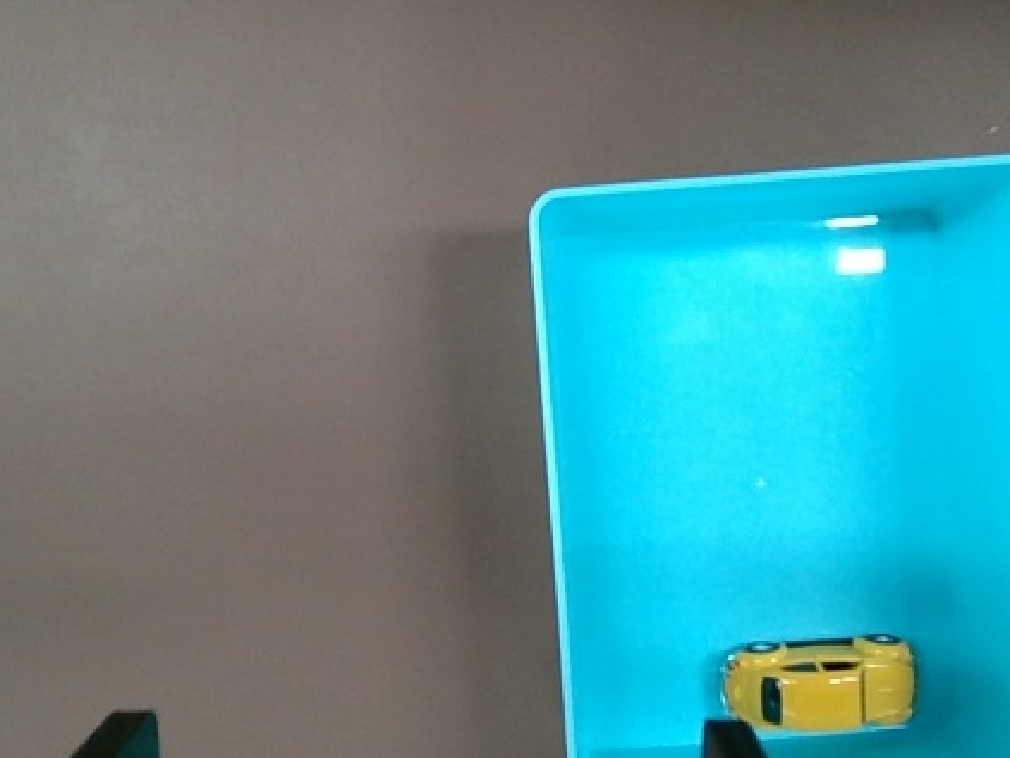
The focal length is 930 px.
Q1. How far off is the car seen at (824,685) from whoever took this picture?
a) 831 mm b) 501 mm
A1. b) 501 mm

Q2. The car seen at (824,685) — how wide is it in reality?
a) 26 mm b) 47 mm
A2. b) 47 mm

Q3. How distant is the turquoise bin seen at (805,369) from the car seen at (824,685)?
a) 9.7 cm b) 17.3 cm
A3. b) 17.3 cm

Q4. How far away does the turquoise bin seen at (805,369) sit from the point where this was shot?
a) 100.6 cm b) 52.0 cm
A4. b) 52.0 cm

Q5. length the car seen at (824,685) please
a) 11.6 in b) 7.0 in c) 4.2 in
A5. c) 4.2 in

